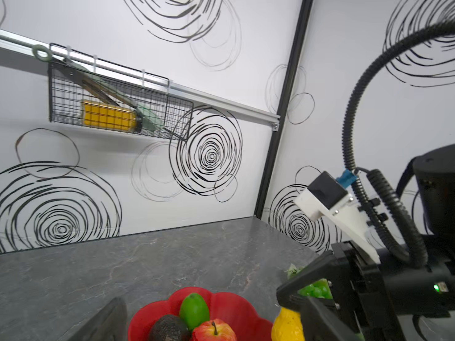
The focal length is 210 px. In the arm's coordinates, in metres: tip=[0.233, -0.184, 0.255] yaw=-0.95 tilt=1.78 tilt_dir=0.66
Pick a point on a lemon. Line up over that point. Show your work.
Lemon: pixel (287, 328)
Spot straight below the gripper: below the picture
Gap right in the picture ≈ 0.106 m
Gap up in the picture ≈ 0.110 m
Picture right, in the arm's axes = (cos(yaw), sin(yaw)) = (cos(-0.95), sin(-0.95)) = (0.582, -0.813)
Picture up, in the arm's axes = (-sin(yaw), cos(yaw)) = (0.813, 0.582)
Move = gap right · picture right + gap up · picture up = 0.106 · (0.582, -0.813) + 0.110 · (0.813, 0.582) = (0.151, -0.022) m
Target = tip + move = (0.233, -0.184) + (0.151, -0.022) = (0.384, -0.206) m
Length of the move = √(0.151² + (-0.022)²) = 0.153 m
Already lined up (within 0.02 m)? 0.153 ≥ 0.02, so no
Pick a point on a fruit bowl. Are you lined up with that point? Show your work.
Fruit bowl: pixel (229, 307)
Spot straight below the gripper: below the picture
Gap right in the picture ≈ 0.072 m
Gap up in the picture ≈ 0.246 m
Picture right, in the arm's axes = (cos(yaw), sin(yaw)) = (cos(-0.95), sin(-0.95)) = (0.582, -0.813)
Picture up, in the arm's axes = (-sin(yaw), cos(yaw)) = (0.813, 0.582)
Move = gap right · picture right + gap up · picture up = 0.072 · (0.582, -0.813) + 0.246 · (0.813, 0.582) = (0.242, 0.085) m
Target = tip + move = (0.233, -0.184) + (0.242, 0.085) = (0.475, -0.099) m
Length of the move = √(0.242² + 0.085²) = 0.256 m
Lined up (within 0.02 m)? 0.256 ≥ 0.02, so no
